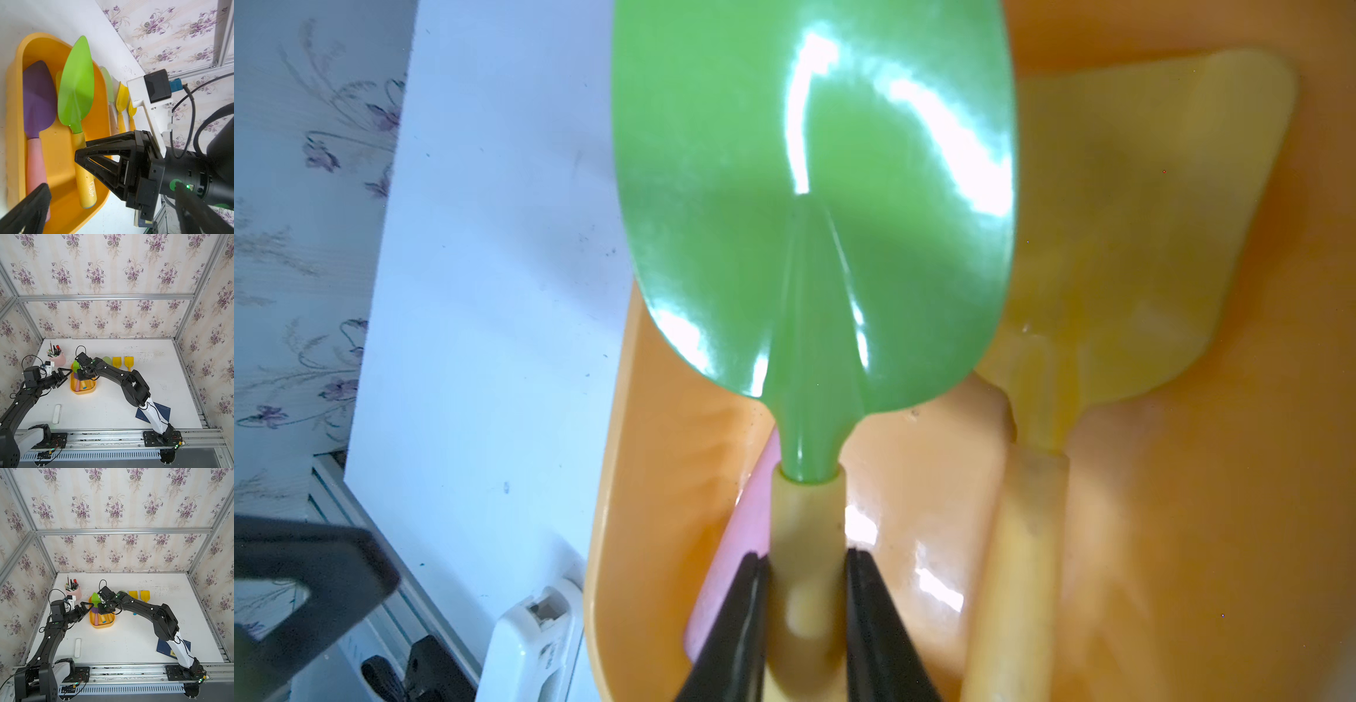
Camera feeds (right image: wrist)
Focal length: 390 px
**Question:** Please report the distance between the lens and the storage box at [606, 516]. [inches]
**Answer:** around 4.9 in

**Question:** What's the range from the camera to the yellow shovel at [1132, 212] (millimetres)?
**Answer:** around 115 mm

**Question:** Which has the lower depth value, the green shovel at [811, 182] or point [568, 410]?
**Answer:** the green shovel at [811, 182]

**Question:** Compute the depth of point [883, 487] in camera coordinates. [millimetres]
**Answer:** around 152 mm

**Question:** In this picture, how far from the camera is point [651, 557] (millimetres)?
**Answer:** around 141 mm

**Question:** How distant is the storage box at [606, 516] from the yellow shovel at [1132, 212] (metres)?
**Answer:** around 0.181 m

